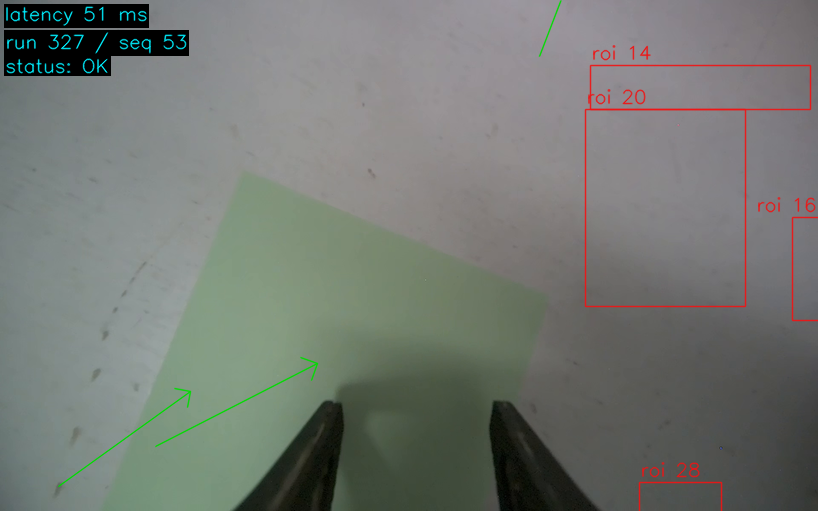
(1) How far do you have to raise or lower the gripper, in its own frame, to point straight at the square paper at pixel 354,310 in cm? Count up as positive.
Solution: 2.6
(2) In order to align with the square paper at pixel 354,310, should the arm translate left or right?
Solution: left
